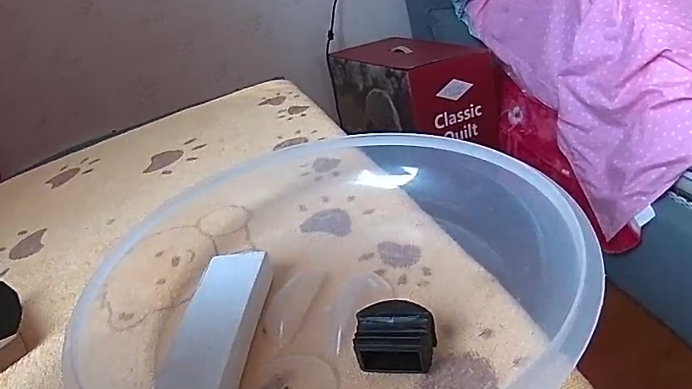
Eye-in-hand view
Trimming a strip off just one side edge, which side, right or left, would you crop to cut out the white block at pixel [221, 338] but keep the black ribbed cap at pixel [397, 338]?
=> left
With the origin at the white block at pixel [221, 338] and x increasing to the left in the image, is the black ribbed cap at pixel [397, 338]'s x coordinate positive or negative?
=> negative
